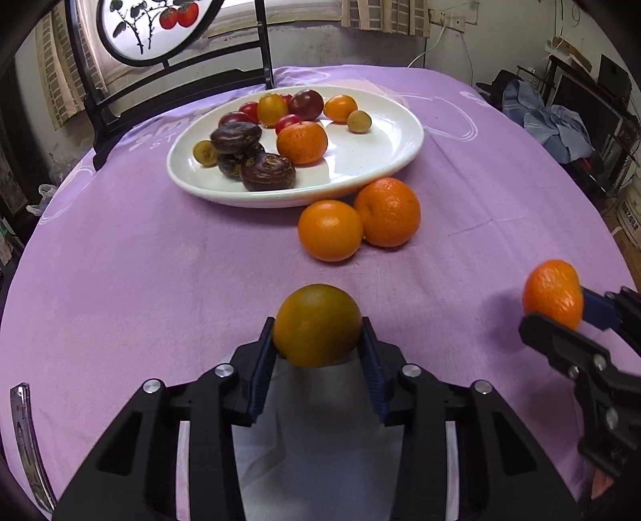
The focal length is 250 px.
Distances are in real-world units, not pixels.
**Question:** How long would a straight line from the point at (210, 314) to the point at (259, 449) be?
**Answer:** About 8.5 centimetres

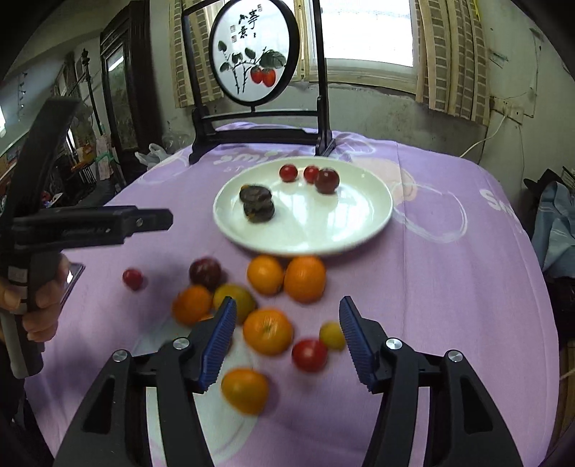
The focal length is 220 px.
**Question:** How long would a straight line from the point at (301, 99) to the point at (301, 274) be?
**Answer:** About 104.9 centimetres

